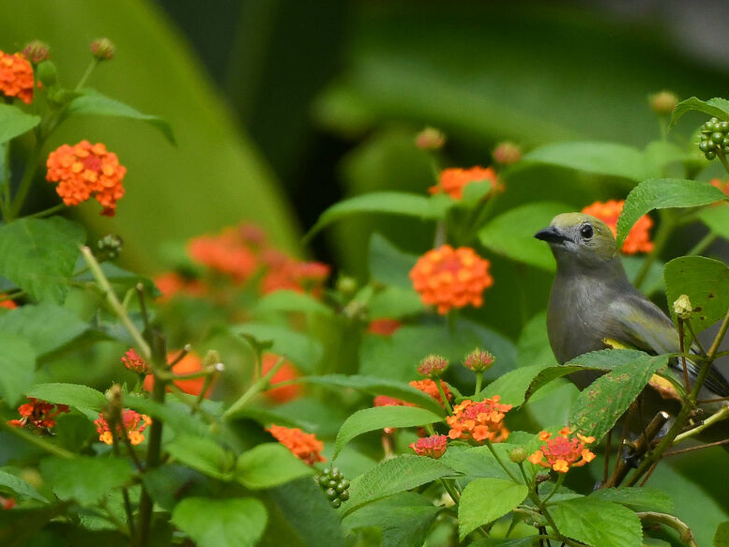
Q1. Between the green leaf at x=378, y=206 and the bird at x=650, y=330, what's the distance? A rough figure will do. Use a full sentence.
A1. The green leaf at x=378, y=206 and the bird at x=650, y=330 are 131 mm apart.

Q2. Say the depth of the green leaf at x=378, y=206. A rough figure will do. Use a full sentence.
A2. The green leaf at x=378, y=206 has a depth from the camera of 734 mm.

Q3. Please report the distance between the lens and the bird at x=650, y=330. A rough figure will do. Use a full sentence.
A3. The camera depth at the bird at x=650, y=330 is 748 mm.

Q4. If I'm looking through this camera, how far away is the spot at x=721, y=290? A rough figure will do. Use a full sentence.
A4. From the viewpoint of this photo, the spot at x=721, y=290 is 568 mm away.

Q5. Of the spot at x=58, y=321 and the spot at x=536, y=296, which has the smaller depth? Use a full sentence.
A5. Measured from the camera, the closer of the spot at x=58, y=321 and the spot at x=536, y=296 is the spot at x=58, y=321.

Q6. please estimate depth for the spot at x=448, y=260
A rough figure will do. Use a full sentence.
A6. The distance between the camera and the spot at x=448, y=260 comes out to 708 mm.

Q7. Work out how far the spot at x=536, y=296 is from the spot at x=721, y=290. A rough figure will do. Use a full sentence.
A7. Between the spot at x=536, y=296 and the spot at x=721, y=290, the distance is 394 mm.

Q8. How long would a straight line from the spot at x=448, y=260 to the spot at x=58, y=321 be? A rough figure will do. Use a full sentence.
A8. Measured in 3D, the distance from the spot at x=448, y=260 to the spot at x=58, y=321 is 215 mm.

